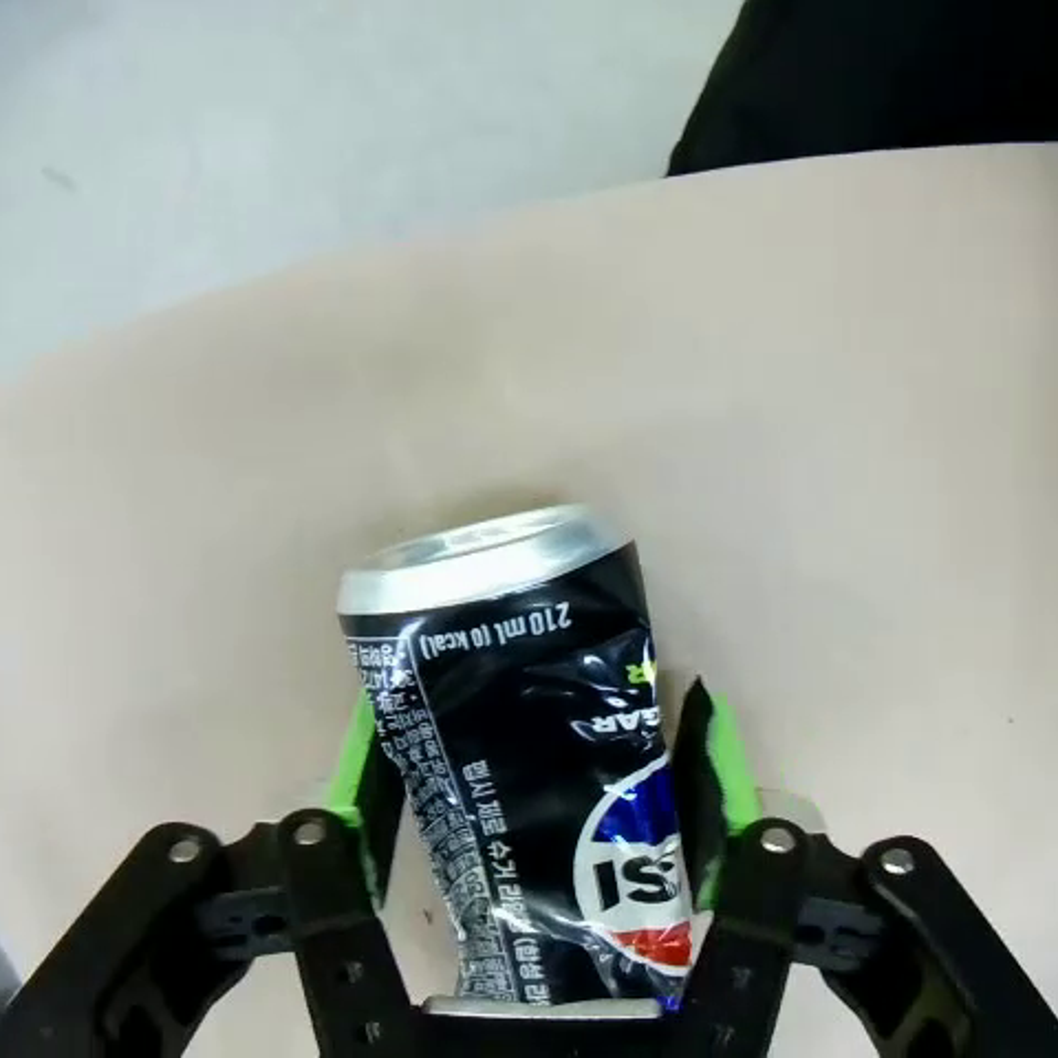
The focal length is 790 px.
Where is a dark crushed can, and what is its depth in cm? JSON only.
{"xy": [497, 633], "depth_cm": 11.2}
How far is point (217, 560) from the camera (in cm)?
15.3
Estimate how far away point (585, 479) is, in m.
0.151
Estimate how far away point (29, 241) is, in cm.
86.1
